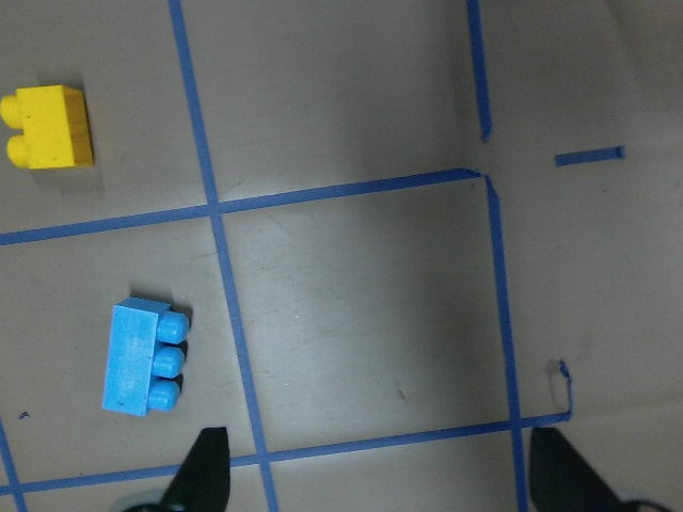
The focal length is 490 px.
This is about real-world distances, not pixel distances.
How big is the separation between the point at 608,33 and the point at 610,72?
0.031m

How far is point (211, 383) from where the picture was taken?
0.456m

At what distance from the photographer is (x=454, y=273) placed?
17.30 inches

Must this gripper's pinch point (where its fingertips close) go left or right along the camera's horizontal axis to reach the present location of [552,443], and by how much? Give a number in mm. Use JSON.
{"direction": "right", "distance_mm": 43}

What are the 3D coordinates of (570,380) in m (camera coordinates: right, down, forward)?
(0.208, 0.113, 0.456)

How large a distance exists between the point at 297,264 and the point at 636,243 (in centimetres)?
30.0

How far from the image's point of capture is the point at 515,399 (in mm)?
459

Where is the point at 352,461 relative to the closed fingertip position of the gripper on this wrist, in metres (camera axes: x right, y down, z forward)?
(-0.004, 0.135, 0.309)

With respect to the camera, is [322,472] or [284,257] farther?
[322,472]

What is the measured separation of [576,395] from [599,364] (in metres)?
0.035

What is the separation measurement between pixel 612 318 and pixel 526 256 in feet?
0.325

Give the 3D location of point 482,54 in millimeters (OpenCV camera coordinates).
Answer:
(114, -168, 408)

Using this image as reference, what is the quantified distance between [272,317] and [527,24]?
1.078 feet

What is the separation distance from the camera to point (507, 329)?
1.470 ft

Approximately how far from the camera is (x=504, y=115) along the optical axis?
0.417 meters

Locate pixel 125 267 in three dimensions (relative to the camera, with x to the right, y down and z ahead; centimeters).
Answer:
(-19.3, 0.8, 43.7)

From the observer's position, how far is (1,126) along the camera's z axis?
1.364ft

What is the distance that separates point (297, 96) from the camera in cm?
41.3

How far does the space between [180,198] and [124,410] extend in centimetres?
18.9

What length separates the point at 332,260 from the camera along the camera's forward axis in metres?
0.437

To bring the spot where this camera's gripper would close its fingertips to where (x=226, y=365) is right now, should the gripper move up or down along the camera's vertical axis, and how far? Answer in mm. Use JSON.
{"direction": "down", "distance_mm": 41}

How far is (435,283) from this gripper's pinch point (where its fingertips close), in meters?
0.291

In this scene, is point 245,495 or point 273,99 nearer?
point 273,99

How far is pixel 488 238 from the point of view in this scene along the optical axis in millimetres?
434

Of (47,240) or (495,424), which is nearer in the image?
(47,240)
